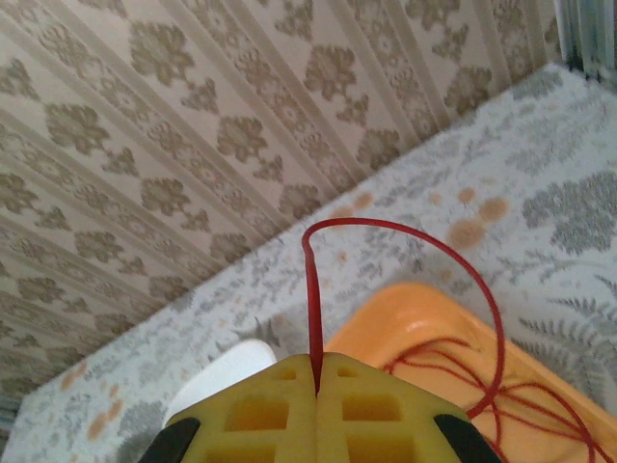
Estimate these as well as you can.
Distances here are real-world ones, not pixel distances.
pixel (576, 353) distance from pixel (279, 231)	422 mm
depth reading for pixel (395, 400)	70 mm
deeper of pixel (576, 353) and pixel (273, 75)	Pixel (273, 75)
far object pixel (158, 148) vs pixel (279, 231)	Pixel (279, 231)
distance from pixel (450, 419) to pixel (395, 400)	11 mm
